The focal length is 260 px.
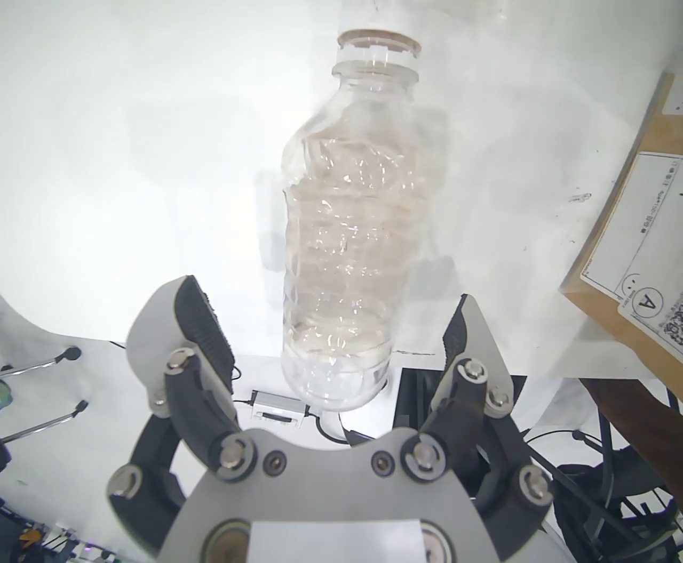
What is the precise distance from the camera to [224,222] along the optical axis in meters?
0.15

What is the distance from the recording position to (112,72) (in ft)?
0.38

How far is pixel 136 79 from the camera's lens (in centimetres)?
11.7

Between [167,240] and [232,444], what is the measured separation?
0.15 metres

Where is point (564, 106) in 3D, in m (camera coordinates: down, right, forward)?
(-0.088, 0.115, 0.115)

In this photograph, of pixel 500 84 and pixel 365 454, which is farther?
pixel 500 84

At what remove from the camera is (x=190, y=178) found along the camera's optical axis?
0.14m

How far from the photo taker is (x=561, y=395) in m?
1.00

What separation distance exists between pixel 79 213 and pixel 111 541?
3860 mm

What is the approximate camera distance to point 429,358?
210 millimetres

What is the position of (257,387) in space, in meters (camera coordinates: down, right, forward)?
(0.496, -0.358, 1.213)

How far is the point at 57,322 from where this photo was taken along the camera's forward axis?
20.7cm

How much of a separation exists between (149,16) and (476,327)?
0.659 ft

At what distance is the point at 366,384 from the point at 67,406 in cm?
211.6

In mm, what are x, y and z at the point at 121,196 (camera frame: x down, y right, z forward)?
(-53, -129, 149)

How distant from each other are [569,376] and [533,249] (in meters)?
0.15

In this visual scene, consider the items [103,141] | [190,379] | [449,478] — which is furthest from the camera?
[103,141]

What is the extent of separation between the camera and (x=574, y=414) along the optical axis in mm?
1081

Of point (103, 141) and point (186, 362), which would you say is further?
point (103, 141)

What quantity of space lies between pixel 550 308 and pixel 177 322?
0.756ft

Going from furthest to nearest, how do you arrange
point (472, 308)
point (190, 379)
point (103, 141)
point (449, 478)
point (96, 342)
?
point (96, 342) → point (103, 141) → point (472, 308) → point (190, 379) → point (449, 478)

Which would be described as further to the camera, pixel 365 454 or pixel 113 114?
pixel 113 114

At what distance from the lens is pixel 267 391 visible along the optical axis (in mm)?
1224
